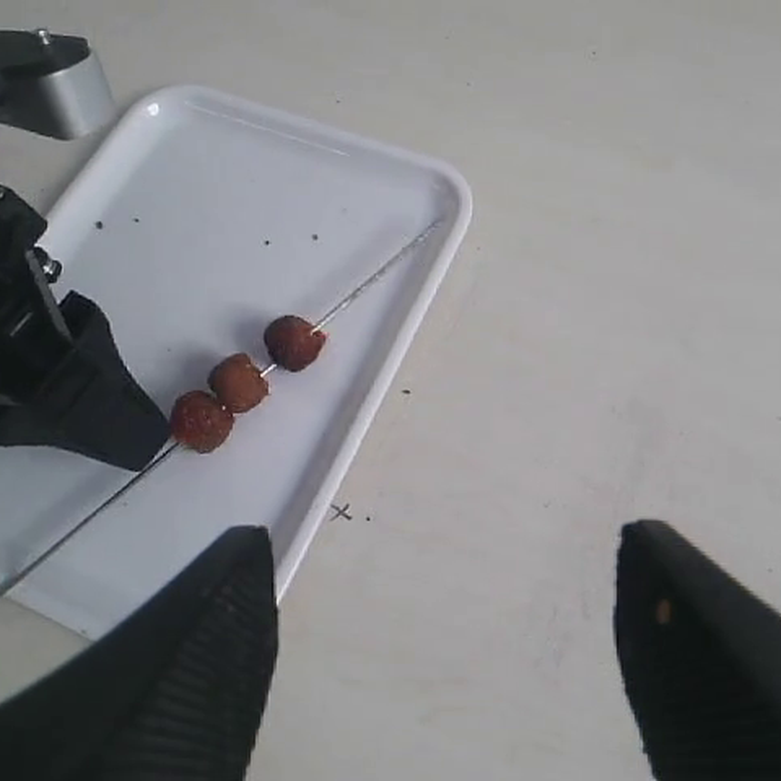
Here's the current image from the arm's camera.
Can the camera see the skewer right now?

Yes.

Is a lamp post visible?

No.

